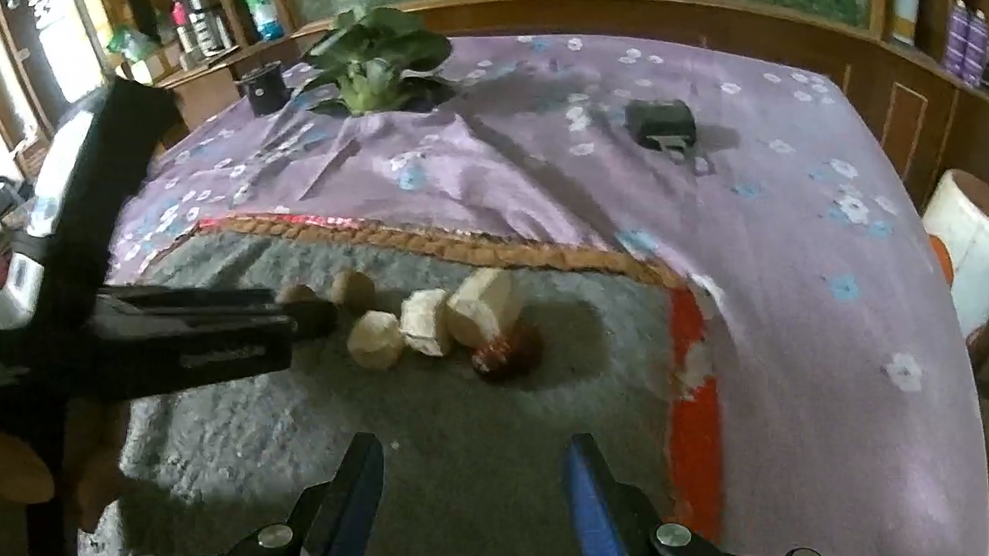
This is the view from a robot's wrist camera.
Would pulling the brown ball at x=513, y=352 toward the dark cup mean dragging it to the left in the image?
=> yes
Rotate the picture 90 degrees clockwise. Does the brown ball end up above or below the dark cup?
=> below
